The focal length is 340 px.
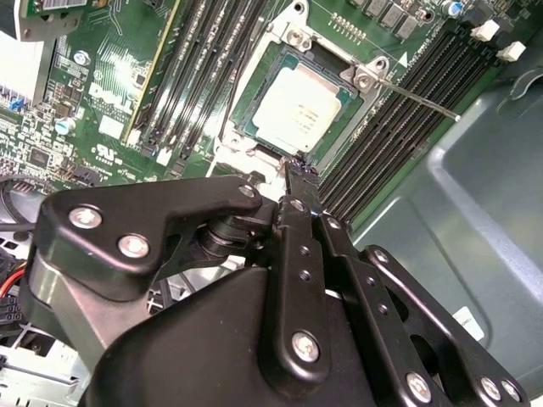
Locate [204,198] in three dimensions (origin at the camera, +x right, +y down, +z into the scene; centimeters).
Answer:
(-1.9, -0.1, 9.9)

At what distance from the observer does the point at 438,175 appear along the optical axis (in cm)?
20.8

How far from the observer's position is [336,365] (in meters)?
0.071

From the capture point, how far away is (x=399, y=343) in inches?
2.99

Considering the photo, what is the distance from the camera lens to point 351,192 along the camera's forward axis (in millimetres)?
235

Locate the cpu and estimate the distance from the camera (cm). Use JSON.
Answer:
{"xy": [297, 111], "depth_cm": 19.9}

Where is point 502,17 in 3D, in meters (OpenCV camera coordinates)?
(0.123, -0.098, 0.177)

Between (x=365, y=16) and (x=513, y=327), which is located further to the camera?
(x=365, y=16)

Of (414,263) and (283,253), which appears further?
(414,263)

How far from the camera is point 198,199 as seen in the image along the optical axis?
97 mm

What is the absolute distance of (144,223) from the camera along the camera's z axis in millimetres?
77

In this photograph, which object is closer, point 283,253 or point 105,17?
point 283,253

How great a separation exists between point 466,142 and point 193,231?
18.2 cm

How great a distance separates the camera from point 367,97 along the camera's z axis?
0.200 metres

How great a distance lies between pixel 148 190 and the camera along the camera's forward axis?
8.8 centimetres

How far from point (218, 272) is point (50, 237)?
239mm

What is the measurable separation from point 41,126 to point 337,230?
0.199m

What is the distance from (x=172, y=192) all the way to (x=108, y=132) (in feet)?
0.488
